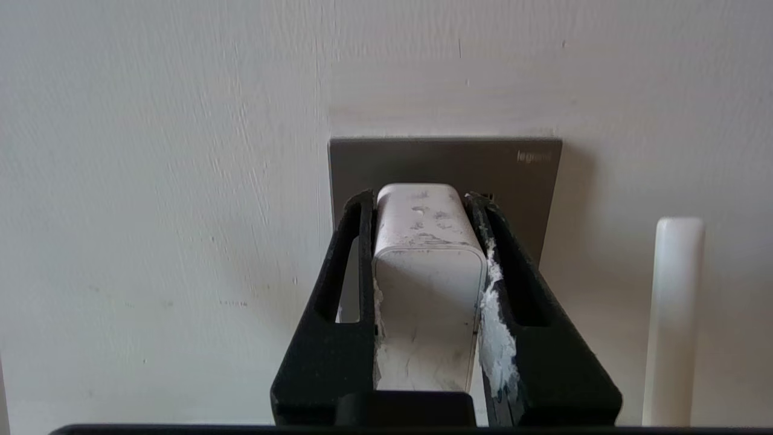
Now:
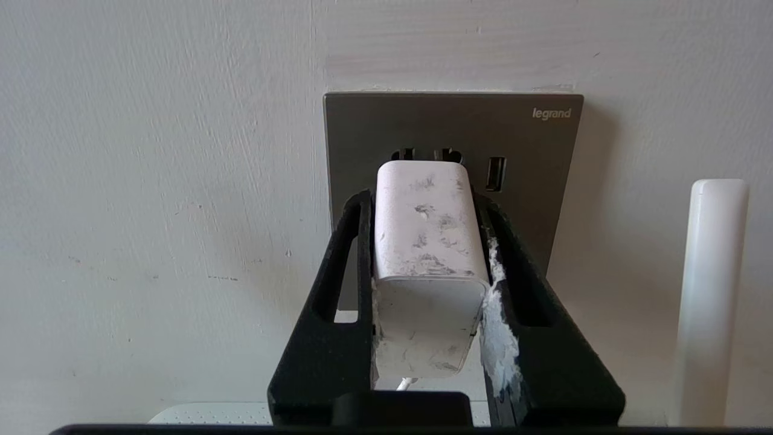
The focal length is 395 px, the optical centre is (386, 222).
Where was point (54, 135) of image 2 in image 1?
[78, 176]
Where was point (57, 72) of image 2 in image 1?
[84, 121]
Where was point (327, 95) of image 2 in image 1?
[331, 140]
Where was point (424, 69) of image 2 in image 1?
[419, 116]
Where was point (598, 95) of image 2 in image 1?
[576, 136]
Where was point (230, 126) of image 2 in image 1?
[241, 168]
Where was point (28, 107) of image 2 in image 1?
[55, 152]
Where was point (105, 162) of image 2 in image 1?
[126, 200]
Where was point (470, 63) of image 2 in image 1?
[460, 111]
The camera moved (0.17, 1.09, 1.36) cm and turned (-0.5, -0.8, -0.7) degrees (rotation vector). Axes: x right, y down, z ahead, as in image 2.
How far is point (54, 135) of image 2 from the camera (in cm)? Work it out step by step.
Match in image 1: (78, 176)
Lens distortion: small
Without the rotation = (78, 176) rotated by (0.5, 0.8, 0.7) degrees = (87, 169)
Disparity in y = 169 − 135 = 34 px
Pixels from centre = 169 − 222 = -53 px
Depth = (focal length × move down − pixels from centre × move ahead) / disparity = (395 × 1.09 − (-53) × 1.36) / 34 = (430.55 − (-72.08)) / 34 = 502.63 / 34 = 14.8 cm
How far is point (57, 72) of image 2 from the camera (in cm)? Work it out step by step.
Match in image 1: (84, 121)
Lens distortion: small
Without the rotation = (84, 121) rotated by (0.5, 0.8, 0.7) degrees = (93, 115)
Disparity in y = 115 − 72 = 43 px
Pixels from centre = 115 − 222 = -107 px
Depth = (focal length × move down − pixels from centre × move ahead) / disparity = (395 × 1.09 − (-107) × 1.36) / 43 = (430.55 − (-145.52)) / 43 = 576.07 / 43 = 13.4 cm
